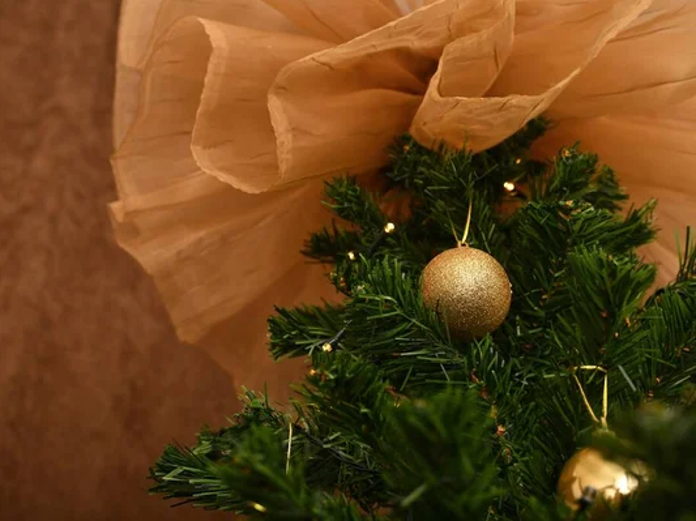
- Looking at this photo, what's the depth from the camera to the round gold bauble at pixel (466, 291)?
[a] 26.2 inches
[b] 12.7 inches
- [a] 26.2 inches
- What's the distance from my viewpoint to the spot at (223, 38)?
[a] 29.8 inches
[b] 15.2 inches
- [a] 29.8 inches
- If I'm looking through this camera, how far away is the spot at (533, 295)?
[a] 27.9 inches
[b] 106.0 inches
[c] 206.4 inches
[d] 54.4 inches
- [a] 27.9 inches
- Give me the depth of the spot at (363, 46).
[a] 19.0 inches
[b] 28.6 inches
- [b] 28.6 inches
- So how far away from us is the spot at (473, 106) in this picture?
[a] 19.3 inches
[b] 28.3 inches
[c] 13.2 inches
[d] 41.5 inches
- [b] 28.3 inches
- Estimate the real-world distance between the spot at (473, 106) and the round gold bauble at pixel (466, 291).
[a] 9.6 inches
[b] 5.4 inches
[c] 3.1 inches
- [b] 5.4 inches
